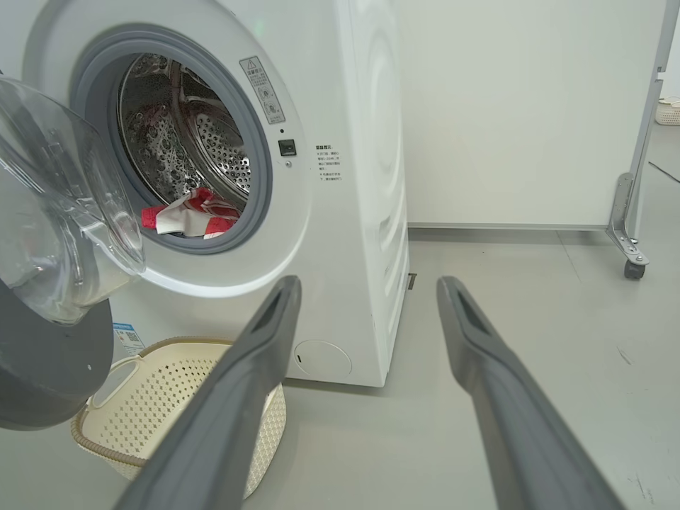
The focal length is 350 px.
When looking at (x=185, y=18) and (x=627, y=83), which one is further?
(x=627, y=83)

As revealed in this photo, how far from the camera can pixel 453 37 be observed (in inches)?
31.70

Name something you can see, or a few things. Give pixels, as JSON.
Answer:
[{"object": "dimpled steel drum", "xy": [185, 134]}]

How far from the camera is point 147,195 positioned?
1.997 feet

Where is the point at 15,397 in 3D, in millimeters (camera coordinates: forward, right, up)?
(259, -251, -110)

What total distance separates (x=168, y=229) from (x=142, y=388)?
0.283m

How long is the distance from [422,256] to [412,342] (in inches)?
15.27

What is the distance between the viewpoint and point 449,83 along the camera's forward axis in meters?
0.855

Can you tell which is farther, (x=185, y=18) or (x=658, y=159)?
(x=658, y=159)

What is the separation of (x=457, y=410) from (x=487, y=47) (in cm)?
78.3

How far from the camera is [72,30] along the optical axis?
0.467 m

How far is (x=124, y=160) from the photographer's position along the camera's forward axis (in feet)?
1.930

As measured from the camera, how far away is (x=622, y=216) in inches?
34.97

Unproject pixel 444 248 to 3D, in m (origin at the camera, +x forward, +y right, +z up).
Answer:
(1.081, 0.328, 0.022)

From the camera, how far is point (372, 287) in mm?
510

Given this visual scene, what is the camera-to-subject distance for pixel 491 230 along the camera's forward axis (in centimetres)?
114.4

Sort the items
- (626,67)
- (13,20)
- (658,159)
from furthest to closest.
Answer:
(658,159) > (626,67) > (13,20)

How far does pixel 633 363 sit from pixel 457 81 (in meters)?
0.719
